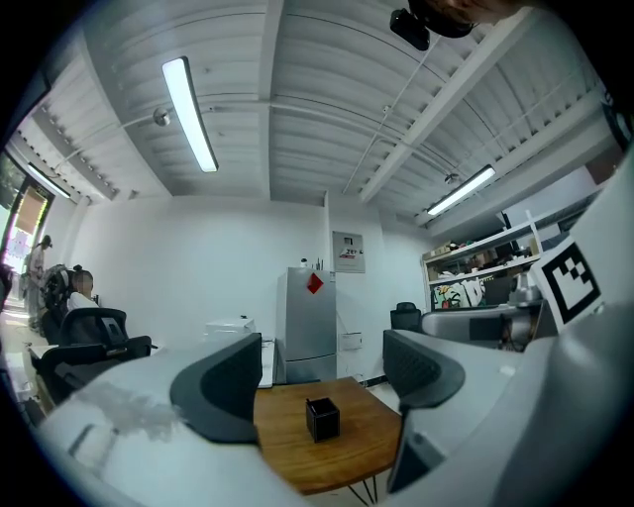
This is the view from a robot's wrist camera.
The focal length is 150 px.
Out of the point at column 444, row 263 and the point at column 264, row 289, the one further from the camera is the point at column 444, row 263.
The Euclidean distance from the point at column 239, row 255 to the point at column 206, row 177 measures 1.35 m.
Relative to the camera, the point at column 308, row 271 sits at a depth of 1.39 m.
